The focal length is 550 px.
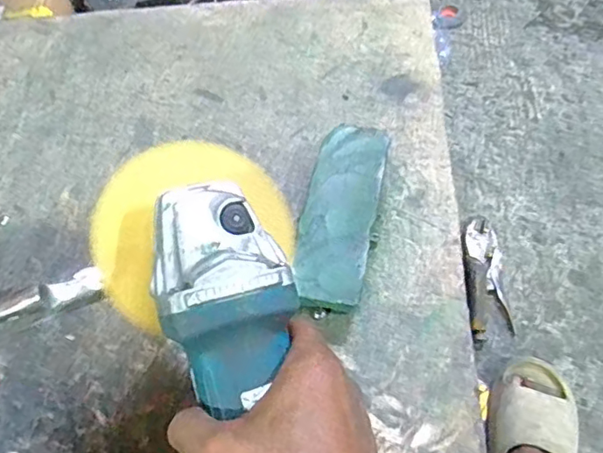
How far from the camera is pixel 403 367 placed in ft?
1.430

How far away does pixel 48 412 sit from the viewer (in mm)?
452

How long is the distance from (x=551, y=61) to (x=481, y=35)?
16.7 centimetres

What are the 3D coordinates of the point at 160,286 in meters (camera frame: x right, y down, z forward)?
(-0.073, 0.031, 0.288)

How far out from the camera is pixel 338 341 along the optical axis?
453 millimetres

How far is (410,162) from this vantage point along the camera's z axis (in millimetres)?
536

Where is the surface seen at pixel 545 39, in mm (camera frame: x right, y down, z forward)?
(551, -420, 1257)

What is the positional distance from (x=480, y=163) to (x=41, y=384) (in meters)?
0.875

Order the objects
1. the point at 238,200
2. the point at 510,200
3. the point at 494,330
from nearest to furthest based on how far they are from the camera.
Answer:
the point at 238,200 → the point at 494,330 → the point at 510,200

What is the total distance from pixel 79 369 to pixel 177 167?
216 mm

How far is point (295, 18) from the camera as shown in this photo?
0.668 m

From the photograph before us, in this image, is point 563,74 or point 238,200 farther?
point 563,74

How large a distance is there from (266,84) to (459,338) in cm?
34.1

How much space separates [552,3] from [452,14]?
247mm

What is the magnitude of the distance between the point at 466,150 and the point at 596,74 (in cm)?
36.0

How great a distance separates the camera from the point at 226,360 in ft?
0.905

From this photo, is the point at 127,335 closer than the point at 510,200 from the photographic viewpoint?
Yes

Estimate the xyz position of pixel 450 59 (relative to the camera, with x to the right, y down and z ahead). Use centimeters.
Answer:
(33.1, -37.0, 124.1)

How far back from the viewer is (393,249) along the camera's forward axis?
49.0 cm

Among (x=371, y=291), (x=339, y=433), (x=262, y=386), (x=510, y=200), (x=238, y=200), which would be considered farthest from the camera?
(x=510, y=200)

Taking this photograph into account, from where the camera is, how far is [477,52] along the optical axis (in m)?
1.247

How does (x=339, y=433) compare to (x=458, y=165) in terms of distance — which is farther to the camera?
(x=458, y=165)

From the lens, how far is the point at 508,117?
1136mm
